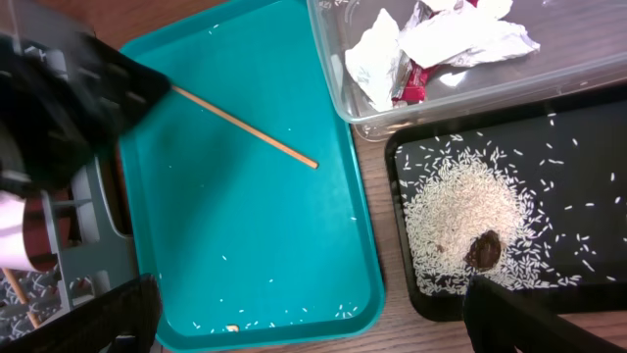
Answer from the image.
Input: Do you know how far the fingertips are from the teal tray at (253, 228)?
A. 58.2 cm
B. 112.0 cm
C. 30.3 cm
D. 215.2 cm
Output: C
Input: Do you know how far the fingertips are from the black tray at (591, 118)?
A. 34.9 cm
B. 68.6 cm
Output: A
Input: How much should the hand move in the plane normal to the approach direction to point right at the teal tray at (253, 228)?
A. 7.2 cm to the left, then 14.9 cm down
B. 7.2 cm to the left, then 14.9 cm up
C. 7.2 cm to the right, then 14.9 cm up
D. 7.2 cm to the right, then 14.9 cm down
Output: A
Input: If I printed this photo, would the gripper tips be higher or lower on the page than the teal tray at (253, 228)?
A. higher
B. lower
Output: B
